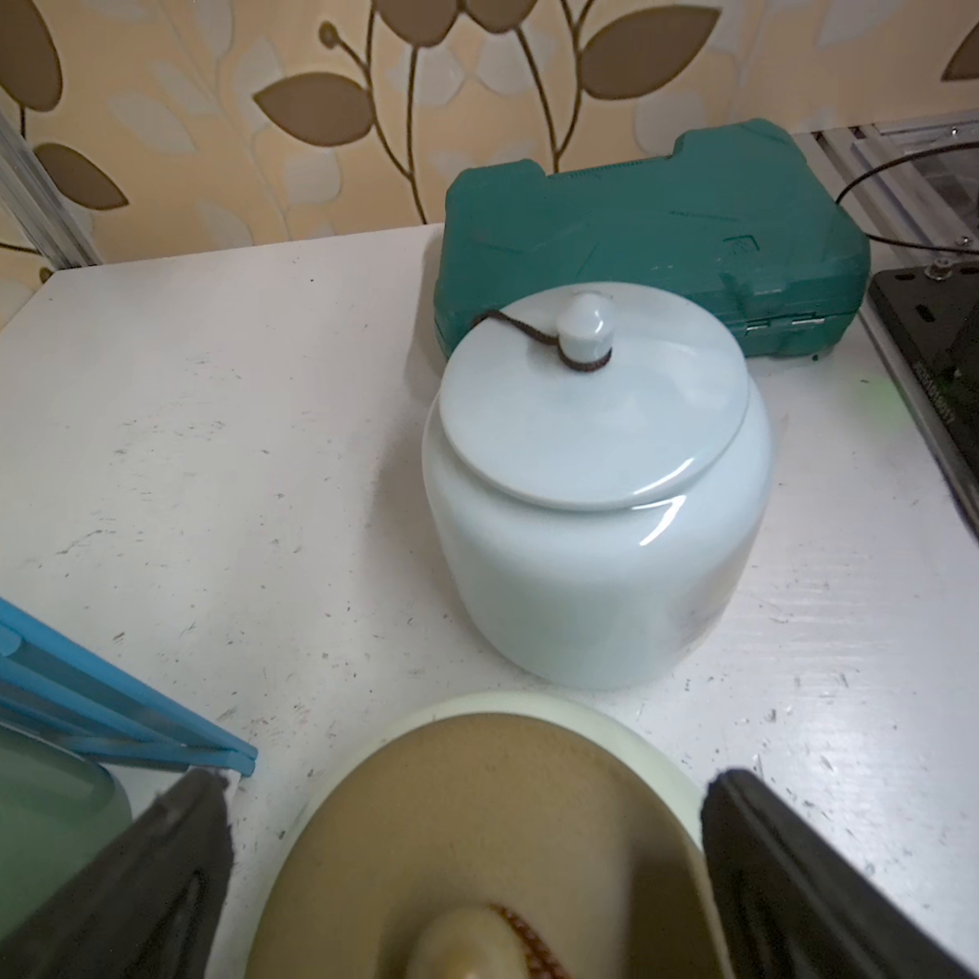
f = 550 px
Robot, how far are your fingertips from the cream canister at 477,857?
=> 2.0 centimetres
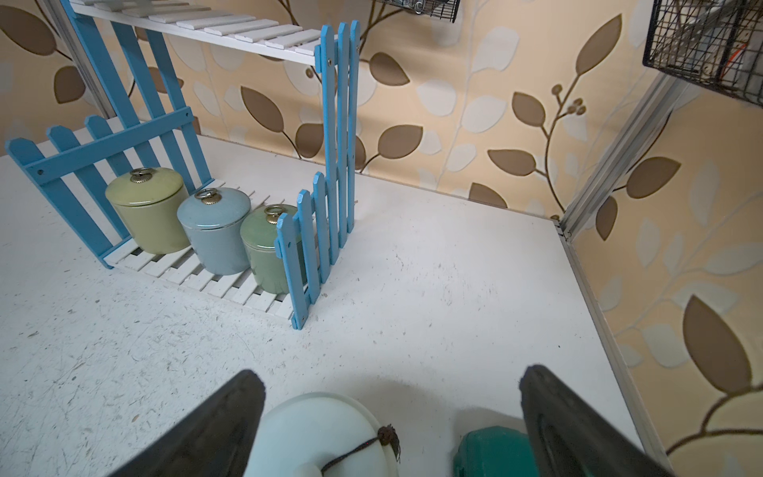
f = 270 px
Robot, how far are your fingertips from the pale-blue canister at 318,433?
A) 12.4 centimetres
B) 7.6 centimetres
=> A) 12.4 centimetres
